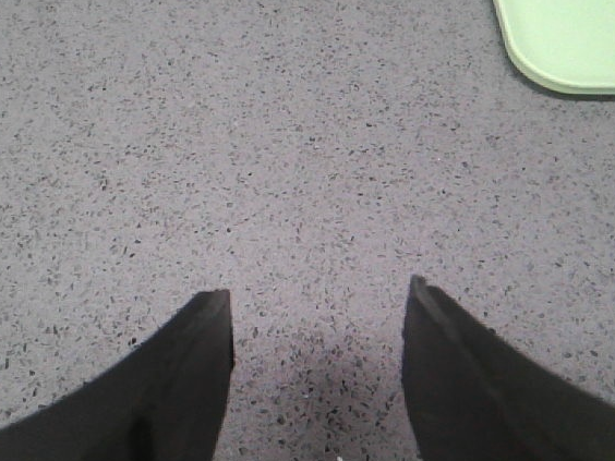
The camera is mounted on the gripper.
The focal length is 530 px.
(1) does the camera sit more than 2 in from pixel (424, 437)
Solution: yes
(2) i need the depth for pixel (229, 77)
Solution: approximately 0.29 m
